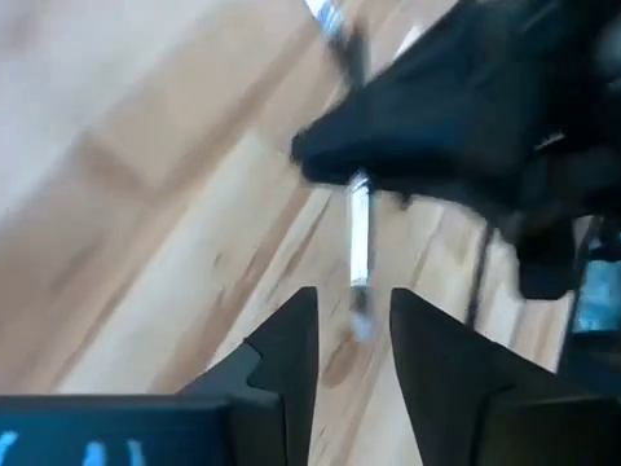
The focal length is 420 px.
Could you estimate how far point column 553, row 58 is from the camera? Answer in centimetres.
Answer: 9.9 centimetres
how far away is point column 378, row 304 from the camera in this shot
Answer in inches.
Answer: 9.2 inches
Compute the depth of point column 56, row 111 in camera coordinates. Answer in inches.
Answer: 5.5 inches
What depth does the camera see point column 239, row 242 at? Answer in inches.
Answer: 7.1 inches
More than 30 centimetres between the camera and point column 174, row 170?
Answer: nope
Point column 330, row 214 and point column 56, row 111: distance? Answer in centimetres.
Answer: 12.4 centimetres
